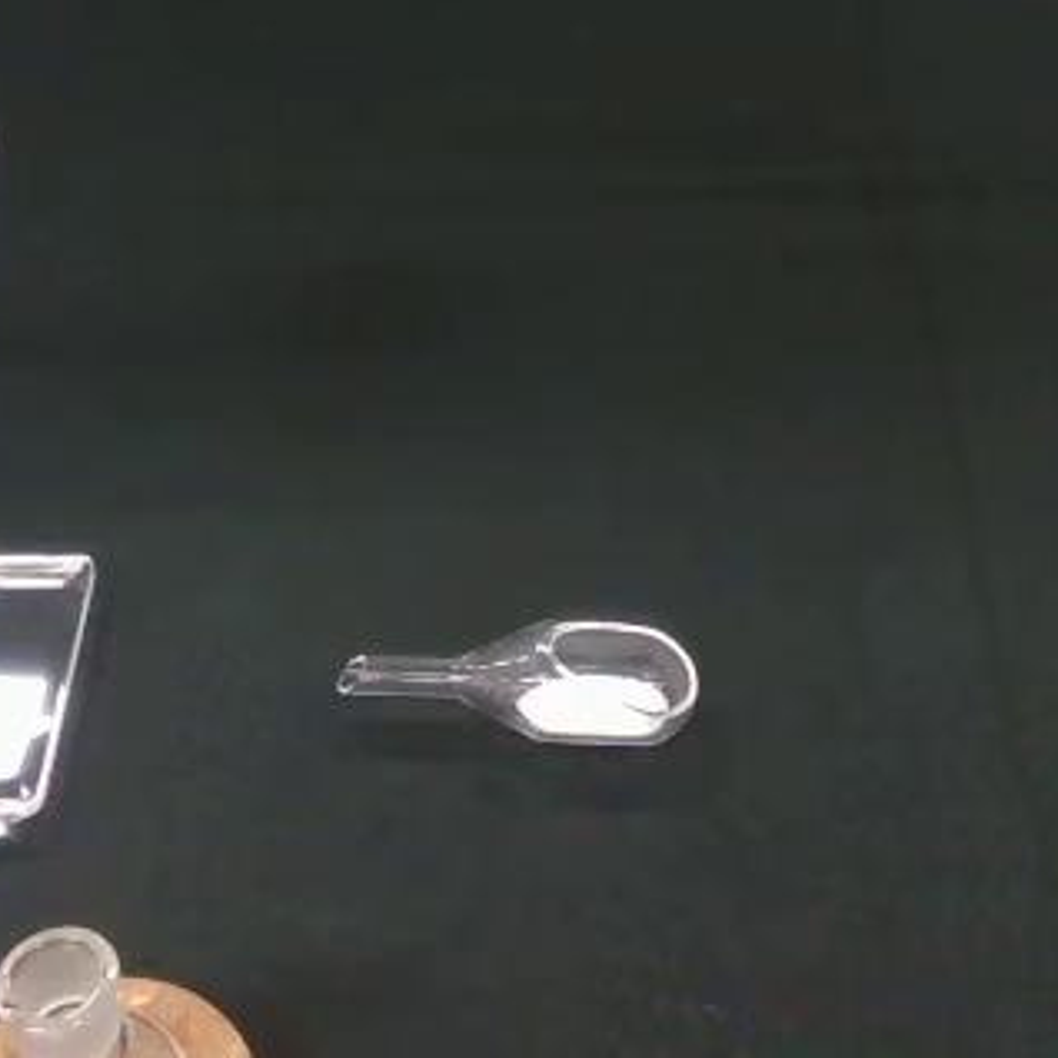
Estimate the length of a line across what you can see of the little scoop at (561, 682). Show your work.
Actual size ~ 10.7 cm
Opposite edges: (341, 682), (697, 682)
Size in the image = 697 - 341 = 356 px
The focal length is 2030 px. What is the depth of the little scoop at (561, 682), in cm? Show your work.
Depth = focal length * actual size / size in the image = 2030 * 10.7 / 356 = 61.0 cm
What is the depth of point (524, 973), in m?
0.55
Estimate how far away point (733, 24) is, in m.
0.89
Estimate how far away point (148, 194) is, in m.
0.79
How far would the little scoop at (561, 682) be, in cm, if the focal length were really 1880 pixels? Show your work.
Depth = focal length * actual size / size in the image = 1880 * 10.7 / 356 = 56.5 cm
